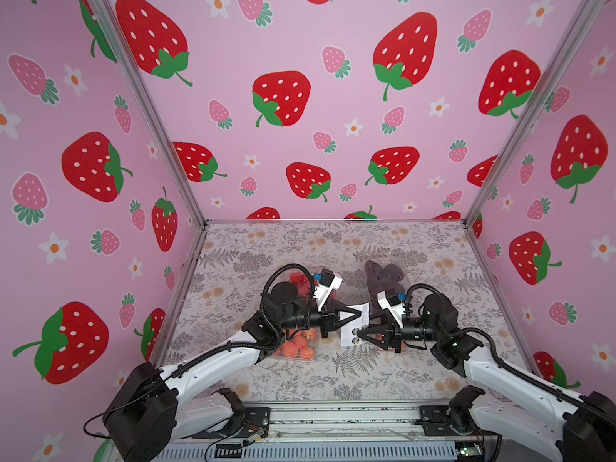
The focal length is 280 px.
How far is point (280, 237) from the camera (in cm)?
118.5
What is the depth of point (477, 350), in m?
0.589
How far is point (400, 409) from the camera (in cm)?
78.9
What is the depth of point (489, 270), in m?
1.137
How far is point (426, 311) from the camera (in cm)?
62.4
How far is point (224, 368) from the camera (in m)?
0.507
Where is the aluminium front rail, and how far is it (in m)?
(399, 422), 0.765 m
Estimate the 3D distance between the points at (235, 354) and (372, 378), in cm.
47.1
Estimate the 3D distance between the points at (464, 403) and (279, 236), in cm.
84.3
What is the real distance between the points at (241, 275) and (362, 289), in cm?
45.7
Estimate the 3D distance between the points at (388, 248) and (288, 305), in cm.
67.4
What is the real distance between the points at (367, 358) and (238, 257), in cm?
61.6
